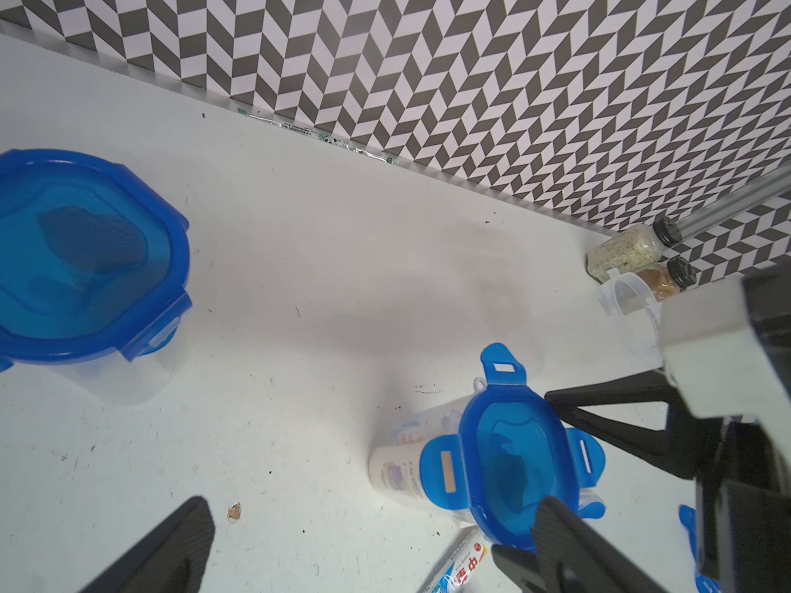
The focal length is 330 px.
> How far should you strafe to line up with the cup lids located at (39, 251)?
left: 0.134 m
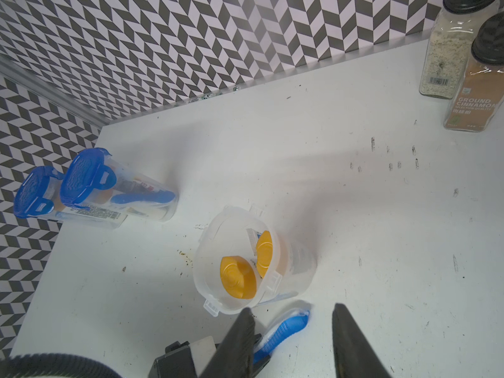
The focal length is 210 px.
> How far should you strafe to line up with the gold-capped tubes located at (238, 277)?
left: 0.036 m
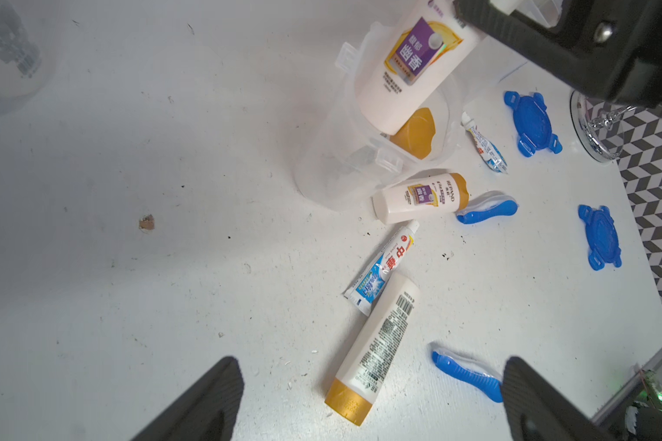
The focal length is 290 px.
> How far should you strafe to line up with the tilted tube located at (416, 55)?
right: 0.030 m
